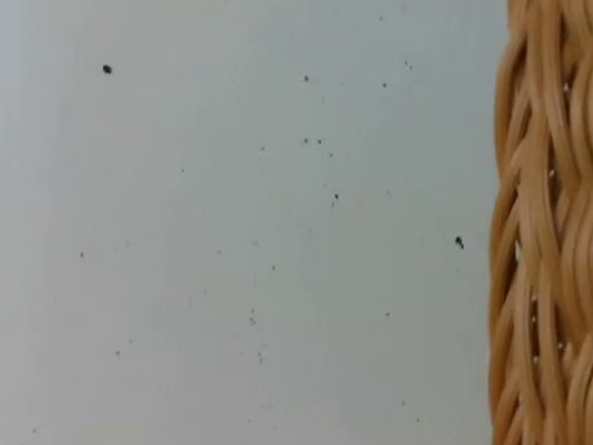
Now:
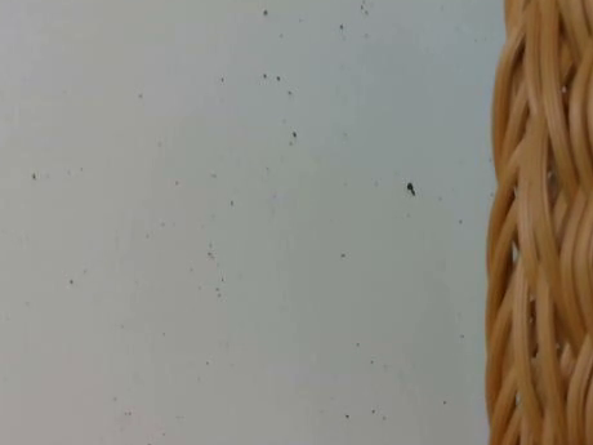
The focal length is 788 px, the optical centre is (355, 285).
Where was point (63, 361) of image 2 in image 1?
[109, 428]
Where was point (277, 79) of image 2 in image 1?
[318, 139]
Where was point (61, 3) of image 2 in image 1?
[106, 81]
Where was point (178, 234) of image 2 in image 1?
[220, 298]
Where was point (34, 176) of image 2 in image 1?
[81, 250]
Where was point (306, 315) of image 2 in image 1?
[349, 374]
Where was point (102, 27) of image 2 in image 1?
[146, 101]
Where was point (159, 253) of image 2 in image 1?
[201, 318]
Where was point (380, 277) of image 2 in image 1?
[427, 333]
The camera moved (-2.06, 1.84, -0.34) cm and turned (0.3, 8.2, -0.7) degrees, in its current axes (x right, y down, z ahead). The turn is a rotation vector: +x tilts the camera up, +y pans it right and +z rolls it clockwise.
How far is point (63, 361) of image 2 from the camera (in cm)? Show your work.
Same point in image 1: (109, 428)
Lens distortion: small
Without the rotation = (109, 428) rotated by (-0.3, -8.2, 0.7) degrees = (-24, 437)
Disparity in x = -24 − 63 = -87 px
Pixels from centre = -24 − 355 = -379 px
Depth = (focal length × move right − pixels from centre × move ahead) / disparity = (788 × (-2.06) − (-379) × (-0.34)) / (-87) = (-1623.28 − 128.86) / (-87) = -1752.14 / (-87) = 20.1 cm
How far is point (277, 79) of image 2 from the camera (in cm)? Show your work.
Same point in image 1: (318, 139)
Lens distortion: small
Without the rotation = (318, 139) rotated by (-0.3, -8.2, 0.7) degrees = (205, 140)
Disparity in x = 205 − 277 = -72 px
Pixels from centre = 205 − 355 = -150 px
Depth = (focal length × move right − pixels from centre × move ahead) / disparity = (788 × (-2.06) − (-150) × (-0.34)) / (-72) = (-1623.28 − 51) / (-72) = -1674.28 / (-72) = 23.3 cm
